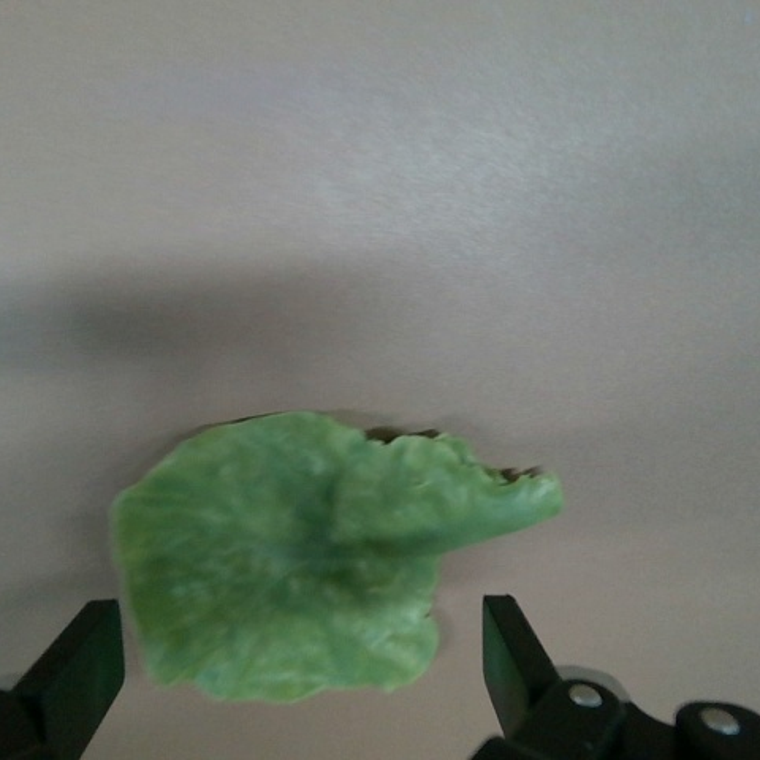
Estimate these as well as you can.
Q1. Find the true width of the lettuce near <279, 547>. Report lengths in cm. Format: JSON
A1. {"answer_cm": 13.2}

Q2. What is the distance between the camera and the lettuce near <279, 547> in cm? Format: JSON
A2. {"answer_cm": 20.8}

